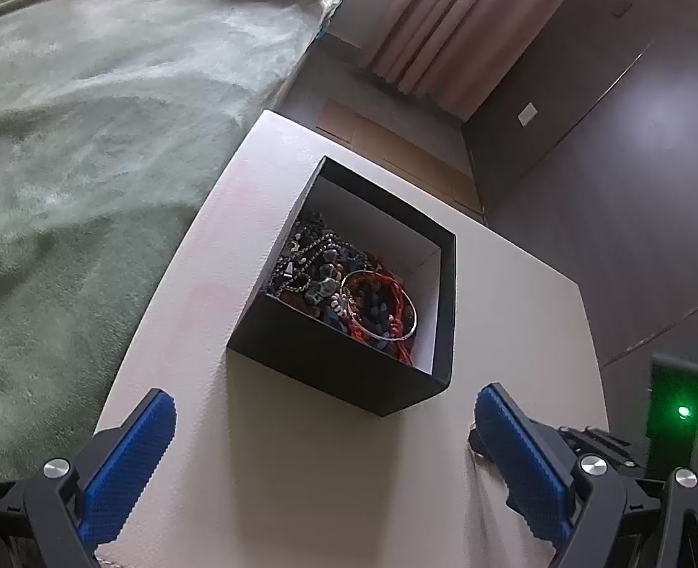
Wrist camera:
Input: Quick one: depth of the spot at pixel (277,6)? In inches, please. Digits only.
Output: 20.2
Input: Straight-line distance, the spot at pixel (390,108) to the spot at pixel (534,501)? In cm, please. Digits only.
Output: 162.4
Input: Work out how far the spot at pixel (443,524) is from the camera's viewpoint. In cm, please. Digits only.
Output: 19.3
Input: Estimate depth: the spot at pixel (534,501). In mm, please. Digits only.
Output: 73
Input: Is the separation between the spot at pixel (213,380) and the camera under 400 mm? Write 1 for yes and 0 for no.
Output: 1
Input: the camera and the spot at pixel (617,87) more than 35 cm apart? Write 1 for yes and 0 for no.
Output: 1
